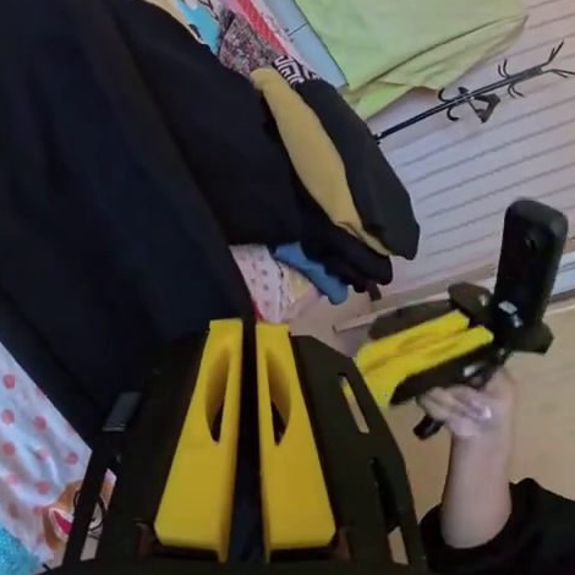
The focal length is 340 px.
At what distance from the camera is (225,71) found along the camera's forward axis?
0.441 meters

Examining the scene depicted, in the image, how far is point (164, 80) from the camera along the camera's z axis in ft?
1.147

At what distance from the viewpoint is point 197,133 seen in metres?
0.364

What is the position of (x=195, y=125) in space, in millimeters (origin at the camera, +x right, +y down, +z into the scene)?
(-101, -186, 363)

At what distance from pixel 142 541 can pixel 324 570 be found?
0.116 feet

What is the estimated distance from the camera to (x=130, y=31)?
320 mm

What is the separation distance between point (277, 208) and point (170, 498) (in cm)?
42.2

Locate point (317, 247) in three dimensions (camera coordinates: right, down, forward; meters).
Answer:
(0.045, -0.060, 0.519)

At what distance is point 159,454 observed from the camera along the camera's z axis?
0.227ft

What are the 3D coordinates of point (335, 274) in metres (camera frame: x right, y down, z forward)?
(0.082, -0.022, 0.582)

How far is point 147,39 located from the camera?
0.338 metres

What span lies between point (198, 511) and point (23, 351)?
174 millimetres

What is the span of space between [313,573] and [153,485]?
0.126 ft

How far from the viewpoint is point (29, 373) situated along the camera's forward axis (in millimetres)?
165

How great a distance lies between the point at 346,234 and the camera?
512 mm

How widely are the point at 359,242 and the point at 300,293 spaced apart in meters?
0.124

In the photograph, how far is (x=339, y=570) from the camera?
4.5 centimetres
